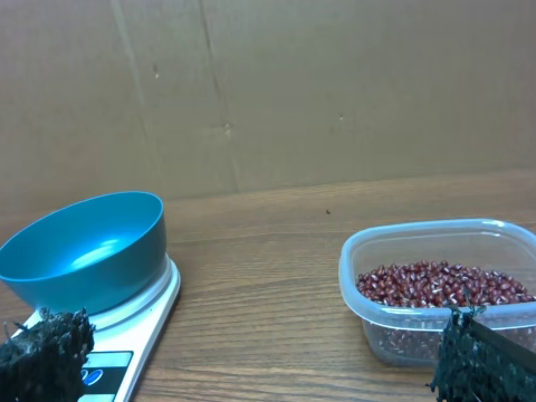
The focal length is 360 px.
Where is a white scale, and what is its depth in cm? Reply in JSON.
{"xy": [128, 324], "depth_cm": 34.8}
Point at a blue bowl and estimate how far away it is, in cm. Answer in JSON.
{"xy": [104, 229], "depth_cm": 44.6}
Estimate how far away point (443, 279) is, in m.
0.313
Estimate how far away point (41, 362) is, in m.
0.076
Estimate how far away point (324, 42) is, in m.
0.538
